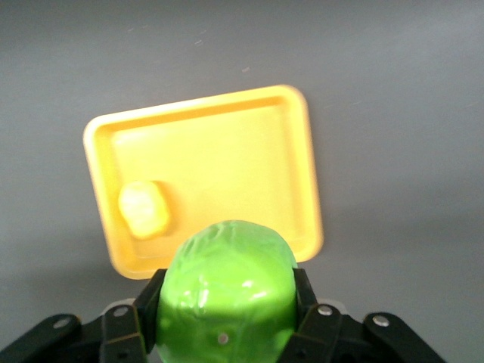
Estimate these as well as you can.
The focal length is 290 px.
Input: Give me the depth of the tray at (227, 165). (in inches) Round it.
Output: 18
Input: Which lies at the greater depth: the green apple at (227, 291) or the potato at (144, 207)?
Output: potato
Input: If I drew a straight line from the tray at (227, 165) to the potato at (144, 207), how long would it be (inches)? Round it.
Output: 5
